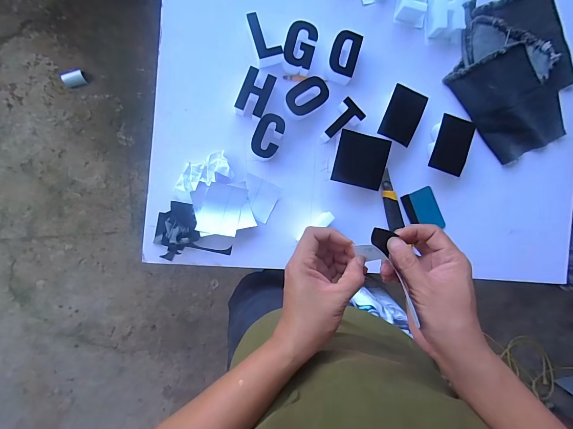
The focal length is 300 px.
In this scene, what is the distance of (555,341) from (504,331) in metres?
0.33

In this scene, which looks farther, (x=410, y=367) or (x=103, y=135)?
(x=103, y=135)

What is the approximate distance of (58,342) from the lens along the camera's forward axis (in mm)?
1267

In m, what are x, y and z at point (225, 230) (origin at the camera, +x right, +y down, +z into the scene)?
(-0.114, 0.030, 0.570)

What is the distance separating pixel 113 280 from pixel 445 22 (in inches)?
55.68

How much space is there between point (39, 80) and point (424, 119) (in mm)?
1493

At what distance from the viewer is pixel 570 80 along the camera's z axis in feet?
2.14

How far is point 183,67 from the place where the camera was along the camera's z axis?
0.59 m

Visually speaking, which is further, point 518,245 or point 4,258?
point 4,258

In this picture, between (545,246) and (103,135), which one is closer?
(545,246)

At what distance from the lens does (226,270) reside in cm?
132.3

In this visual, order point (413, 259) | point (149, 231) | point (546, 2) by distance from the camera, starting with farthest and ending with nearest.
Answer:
point (546, 2)
point (149, 231)
point (413, 259)

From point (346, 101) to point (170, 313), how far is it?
3.744 feet

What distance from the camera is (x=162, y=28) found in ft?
1.91

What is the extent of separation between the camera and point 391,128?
0.61 meters

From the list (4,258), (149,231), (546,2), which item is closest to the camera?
(149,231)

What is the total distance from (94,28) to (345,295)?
156.3cm

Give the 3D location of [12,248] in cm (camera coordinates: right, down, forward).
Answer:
(-114.0, 14.4, 126.9)

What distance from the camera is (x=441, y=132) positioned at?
23.70 inches

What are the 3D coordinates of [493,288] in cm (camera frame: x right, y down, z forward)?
(103.9, 37.1, 153.2)

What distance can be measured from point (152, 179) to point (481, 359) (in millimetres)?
569

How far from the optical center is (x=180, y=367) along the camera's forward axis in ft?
4.33

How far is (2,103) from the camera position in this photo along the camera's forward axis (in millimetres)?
1238
